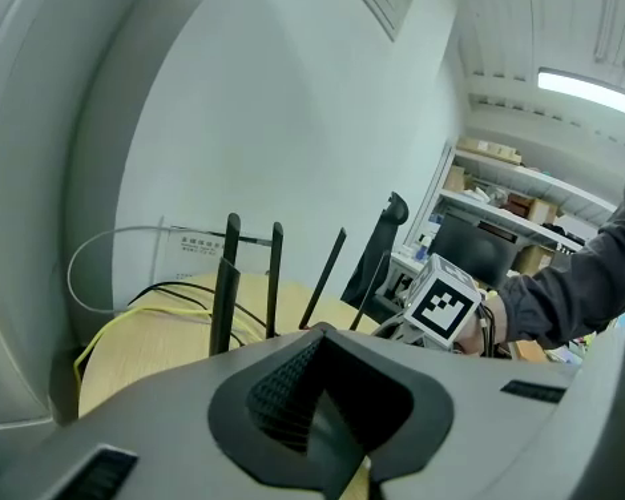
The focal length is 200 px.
> Depth to point [420, 201], please.
1743 mm.
> Estimate, in the real 3D scene, the distance from point [404, 229] to point [152, 230].
1863 mm.
> For this image, determine the depth of point [166, 157].
320 mm.
> What's the distance from my viewpoint to point [404, 229]?
1771 mm.
> Tell me the distance between the camera and point [291, 83].
380 mm.
> I'd like the distance from the camera to point [503, 210].
1298 mm.
> Check whether the distance from the camera to point [186, 314] exceeds 100 mm.
Yes.
> How far is point [152, 230] from me, looking through this camera?
366 mm.
